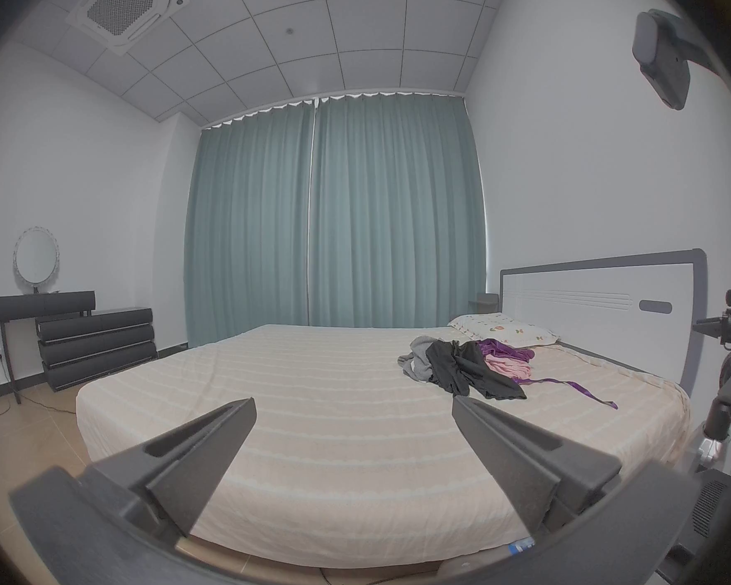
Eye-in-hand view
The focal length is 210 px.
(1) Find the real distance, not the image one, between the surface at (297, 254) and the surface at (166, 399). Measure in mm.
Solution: 1692 millimeters
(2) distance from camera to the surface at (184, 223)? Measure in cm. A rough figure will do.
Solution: 202 centimeters
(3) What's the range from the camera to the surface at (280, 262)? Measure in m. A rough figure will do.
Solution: 2.00 meters
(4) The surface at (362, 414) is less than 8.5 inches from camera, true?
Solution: no
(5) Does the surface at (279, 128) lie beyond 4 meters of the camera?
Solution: no
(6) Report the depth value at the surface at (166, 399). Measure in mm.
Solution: 435 millimeters
